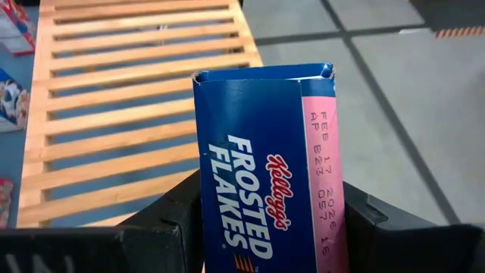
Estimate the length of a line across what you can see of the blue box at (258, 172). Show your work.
True size ≈ 3.8 cm
Edge pixels: (201, 176), (340, 167)
Apparent size = √((340 - 201)² + (176 - 167)²) = 139 px
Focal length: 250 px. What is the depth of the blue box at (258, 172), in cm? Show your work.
Depth = focal length · true size / apparent size = 250 · 3.8 / 139 = 6.8 cm
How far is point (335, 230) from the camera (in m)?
0.065
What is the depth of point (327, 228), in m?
0.064
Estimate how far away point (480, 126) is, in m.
1.559
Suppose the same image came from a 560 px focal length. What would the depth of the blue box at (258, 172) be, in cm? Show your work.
Depth = focal length · true size / apparent size = 560 · 3.8 / 139 = 15.3 cm
